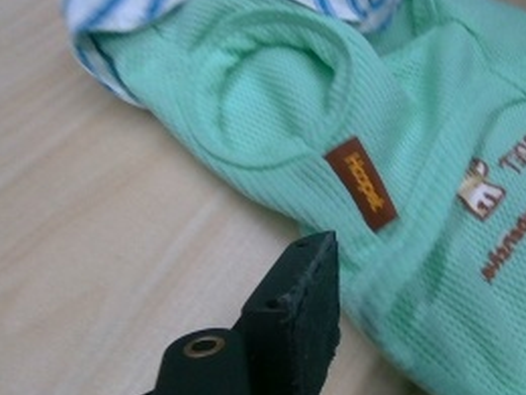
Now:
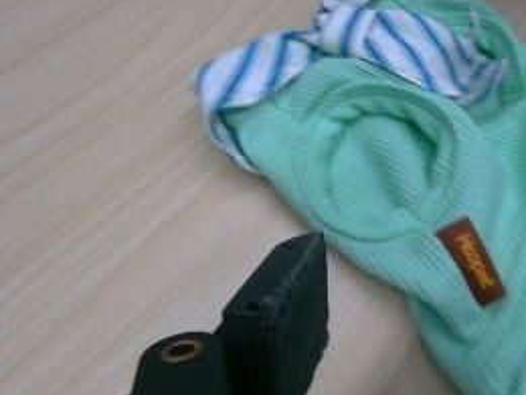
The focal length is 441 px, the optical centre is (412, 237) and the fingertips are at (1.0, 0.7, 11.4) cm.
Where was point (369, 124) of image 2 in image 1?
[266, 56]
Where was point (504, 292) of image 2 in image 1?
[396, 213]
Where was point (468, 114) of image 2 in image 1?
[365, 38]
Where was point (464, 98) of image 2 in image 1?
[365, 24]
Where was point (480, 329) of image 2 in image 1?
[370, 252]
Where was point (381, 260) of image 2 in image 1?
[267, 187]
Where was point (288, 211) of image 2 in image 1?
[176, 145]
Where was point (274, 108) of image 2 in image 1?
[158, 37]
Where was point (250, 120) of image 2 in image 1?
[130, 48]
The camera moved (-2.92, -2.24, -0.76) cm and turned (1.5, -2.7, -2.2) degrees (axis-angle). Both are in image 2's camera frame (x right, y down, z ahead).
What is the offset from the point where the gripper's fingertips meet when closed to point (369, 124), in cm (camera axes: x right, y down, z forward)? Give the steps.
Match in image 1: (266, 56)
Lens distortion: small
With the camera's turn undone = (266, 56) rotated by (-1.5, 2.7, 2.2) degrees = (297, 67)
Parallax in x = 297 - 369 = -72 px
Pixels from centre = 297 - 412 = -115 px
Depth = (focal length · move right - pixels from centre · move ahead) / parallax = (441 · (-2.92) - (-115) · (-0.76)) / (-72) = (-1287.72 - 87.4) / (-72) = -1375.12 / (-72) = 19.1 cm
Right of the camera = (x - centre x) · depth / focal length = (369 - 412) · 19.1 / 441 = -1.9 cm
Down from the camera = (y - centre y) · depth / focal length = (124 - 237) · 19.1 / 441 = -4.9 cm
From the fingertips = (right, down, depth) - fingertips = (-1.9, -4.9, 19.1) - (1.0, 0.7, 11.4) = (-2.9, -5.6, 7.7) cm
Between the fingers? no
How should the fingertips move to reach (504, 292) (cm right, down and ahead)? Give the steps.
Match in image 1: (396, 213)
Lens distortion: small
With the camera's turn undone = (396, 213) rotated by (-1.5, 2.7, 2.2) degrees = (418, 224)
Parallax in x = 418 - 504 = -86 px
Pixels from centre = 418 - 412 = 6 px
Depth = (focal length · move right - pixels from centre · move ahead) / parallax = (441 · (-2.92) - 6 · (-0.76)) / (-86) = (-1287.72 - (-4.56)) / (-86) = -1283.16 / (-86) = 14.9 cm
Right of the camera = (x - centre x) · depth / focal length = (504 - 412) · 14.9 / 441 = 3.1 cm
Down from the camera = (y - centre y) · depth / focal length = (292 - 237) · 14.9 / 441 = 1.9 cm
From the fingertips = (right, down, depth) - fingertips = (3.1, 1.9, 14.9) - (1.0, 0.7, 11.4) = (2.1, 1.2, 3.5) cm
Between the fingers? no
